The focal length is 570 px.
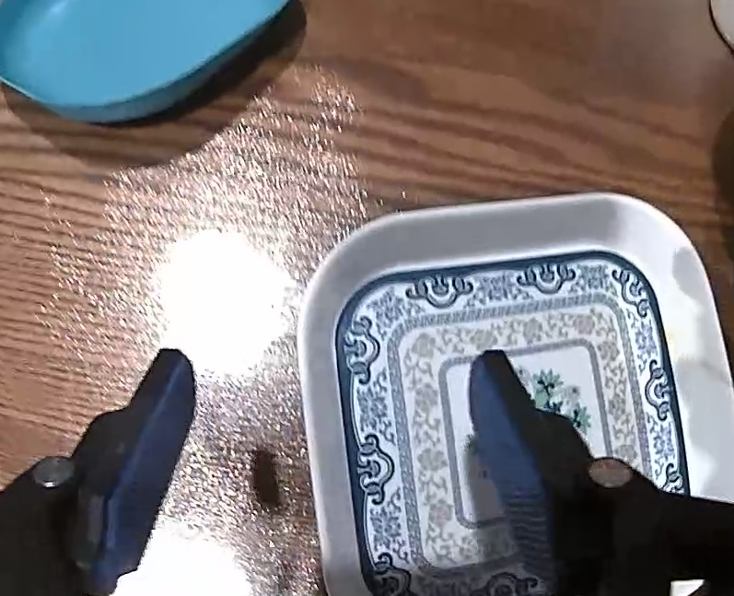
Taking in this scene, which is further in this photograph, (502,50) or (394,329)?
(502,50)

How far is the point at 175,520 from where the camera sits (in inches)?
6.77

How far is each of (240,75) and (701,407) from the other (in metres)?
0.227

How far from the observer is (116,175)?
8.02 inches

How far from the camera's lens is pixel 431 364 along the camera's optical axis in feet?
0.607

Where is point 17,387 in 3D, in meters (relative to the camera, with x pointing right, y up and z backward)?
(-0.127, -0.037, -0.178)

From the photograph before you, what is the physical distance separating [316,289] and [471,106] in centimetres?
11.0

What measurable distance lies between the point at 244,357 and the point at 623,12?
0.840 feet

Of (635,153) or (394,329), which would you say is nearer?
(394,329)

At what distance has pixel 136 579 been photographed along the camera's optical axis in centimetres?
16.4

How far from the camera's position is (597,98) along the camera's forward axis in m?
0.233

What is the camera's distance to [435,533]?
173 mm

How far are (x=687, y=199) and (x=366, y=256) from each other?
15.3 centimetres

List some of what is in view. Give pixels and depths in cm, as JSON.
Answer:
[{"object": "patterned plate", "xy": [614, 262], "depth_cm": 19.8}]

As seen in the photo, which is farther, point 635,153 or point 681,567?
point 635,153

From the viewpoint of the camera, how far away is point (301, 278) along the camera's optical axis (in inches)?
7.83

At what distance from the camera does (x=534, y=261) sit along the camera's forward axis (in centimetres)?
19.6

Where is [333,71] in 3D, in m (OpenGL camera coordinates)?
(-0.014, 0.095, -0.224)
